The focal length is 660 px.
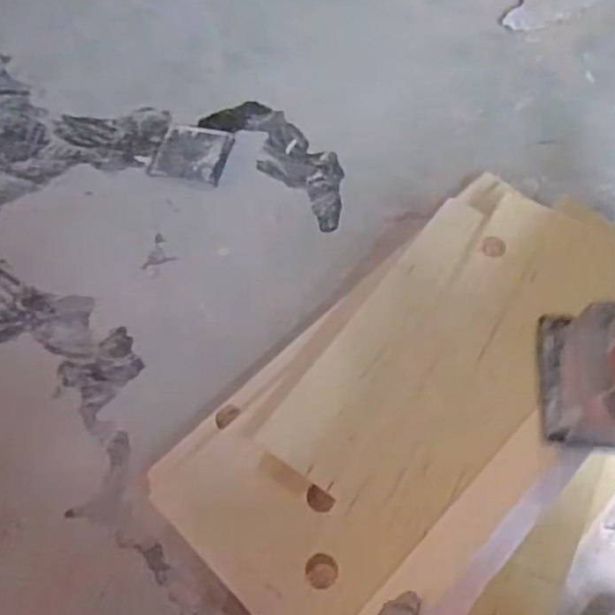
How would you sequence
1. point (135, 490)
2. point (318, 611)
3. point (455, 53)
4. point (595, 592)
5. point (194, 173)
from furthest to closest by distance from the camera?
point (455, 53) > point (194, 173) > point (135, 490) > point (595, 592) > point (318, 611)

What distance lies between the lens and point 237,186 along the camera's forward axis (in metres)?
1.08

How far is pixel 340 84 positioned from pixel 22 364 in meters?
0.72

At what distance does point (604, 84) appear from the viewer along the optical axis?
1180mm

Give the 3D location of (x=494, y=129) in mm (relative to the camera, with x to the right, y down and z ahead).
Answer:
(326, -310, 1132)

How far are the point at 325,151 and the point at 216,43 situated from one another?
331mm

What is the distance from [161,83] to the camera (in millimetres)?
1213

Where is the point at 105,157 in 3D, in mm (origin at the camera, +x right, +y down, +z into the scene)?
(-333, -248, 1127)

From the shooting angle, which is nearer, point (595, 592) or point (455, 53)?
point (595, 592)

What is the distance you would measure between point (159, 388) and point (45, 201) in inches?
14.91

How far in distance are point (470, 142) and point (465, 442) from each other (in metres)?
0.60

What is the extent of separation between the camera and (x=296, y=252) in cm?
103.5

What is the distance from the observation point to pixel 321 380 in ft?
2.58

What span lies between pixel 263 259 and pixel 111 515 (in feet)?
1.39

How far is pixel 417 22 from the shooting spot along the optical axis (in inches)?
49.21

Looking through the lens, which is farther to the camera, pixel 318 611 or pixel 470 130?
pixel 470 130

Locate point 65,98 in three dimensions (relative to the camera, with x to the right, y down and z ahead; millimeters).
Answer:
(-426, -369, 1212)

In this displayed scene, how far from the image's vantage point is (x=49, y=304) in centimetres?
97.7

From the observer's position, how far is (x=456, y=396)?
753 millimetres

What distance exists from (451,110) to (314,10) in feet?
1.15

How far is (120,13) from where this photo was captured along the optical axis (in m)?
1.32

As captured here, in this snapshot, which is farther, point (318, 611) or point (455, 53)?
point (455, 53)

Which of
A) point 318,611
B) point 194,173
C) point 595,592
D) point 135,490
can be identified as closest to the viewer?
point 318,611
